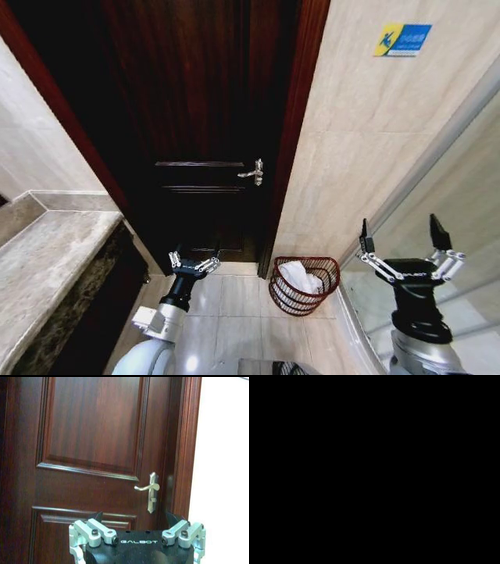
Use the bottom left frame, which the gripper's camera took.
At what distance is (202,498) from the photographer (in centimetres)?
53.5

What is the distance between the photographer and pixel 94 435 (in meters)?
0.556

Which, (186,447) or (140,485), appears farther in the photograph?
(140,485)

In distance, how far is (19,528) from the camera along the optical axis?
1.698 ft

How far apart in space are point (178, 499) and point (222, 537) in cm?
25.4

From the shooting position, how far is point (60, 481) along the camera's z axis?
0.536m

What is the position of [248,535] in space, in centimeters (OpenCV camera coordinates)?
(53.6, 21.2, 56.9)

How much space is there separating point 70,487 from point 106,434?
215mm

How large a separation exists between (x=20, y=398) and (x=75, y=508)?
0.364m

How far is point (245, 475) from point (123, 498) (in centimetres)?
52.5

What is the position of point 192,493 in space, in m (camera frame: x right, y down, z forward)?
(0.273, 0.067, 0.529)

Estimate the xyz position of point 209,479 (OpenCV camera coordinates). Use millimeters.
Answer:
(347, 28, 538)

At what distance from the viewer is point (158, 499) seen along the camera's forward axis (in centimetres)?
58.4

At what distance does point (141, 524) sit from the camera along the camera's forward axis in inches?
23.25

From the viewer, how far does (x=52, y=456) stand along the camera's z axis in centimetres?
53.2

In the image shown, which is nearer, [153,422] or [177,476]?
[177,476]

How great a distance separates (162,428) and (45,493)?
520 millimetres

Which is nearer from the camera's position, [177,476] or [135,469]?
[177,476]

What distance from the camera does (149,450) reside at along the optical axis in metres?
0.588

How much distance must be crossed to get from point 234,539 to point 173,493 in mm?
328

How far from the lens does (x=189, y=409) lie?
502 mm
